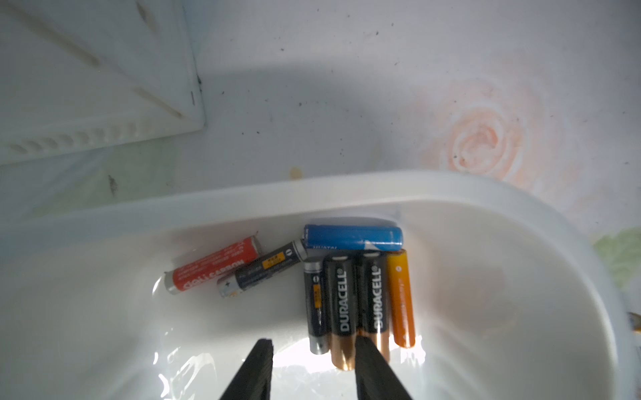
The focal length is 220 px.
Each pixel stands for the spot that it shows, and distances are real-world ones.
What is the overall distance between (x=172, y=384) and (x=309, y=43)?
15.8 centimetres

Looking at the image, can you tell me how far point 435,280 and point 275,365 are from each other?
86mm

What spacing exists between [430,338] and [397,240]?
5.3 cm

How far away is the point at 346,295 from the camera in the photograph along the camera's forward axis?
9.4 centimetres

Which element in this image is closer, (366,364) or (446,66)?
(366,364)

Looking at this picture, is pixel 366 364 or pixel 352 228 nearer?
pixel 366 364

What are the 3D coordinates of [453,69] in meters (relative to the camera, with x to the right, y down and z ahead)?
(0.062, -0.059, 0.099)

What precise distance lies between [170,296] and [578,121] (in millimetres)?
202

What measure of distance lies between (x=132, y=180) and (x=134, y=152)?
0.038 ft

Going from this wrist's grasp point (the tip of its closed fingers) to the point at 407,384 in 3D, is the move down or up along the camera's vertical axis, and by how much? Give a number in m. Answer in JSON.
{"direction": "down", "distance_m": 0.031}

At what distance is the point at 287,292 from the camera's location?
104 millimetres

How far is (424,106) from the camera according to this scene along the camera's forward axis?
0.329ft

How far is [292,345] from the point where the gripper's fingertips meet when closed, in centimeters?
1.8

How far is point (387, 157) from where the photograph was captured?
4.01 inches

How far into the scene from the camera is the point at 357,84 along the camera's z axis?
3.87 inches

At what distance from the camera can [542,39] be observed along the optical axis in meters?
0.099

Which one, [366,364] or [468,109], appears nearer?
[366,364]

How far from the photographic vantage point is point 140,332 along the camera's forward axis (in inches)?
3.93

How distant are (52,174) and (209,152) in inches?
2.68

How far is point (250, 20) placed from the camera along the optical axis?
94 millimetres

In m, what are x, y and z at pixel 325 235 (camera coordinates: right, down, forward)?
(0.005, 0.010, 0.097)

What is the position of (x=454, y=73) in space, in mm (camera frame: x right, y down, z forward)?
(62, -57, 99)

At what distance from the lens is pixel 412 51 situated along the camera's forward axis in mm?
98

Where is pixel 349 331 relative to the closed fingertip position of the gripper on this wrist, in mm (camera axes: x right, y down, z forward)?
(15, -3, 0)

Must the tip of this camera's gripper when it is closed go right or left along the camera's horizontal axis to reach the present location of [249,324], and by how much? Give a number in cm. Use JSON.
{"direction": "left", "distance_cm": 3.0}
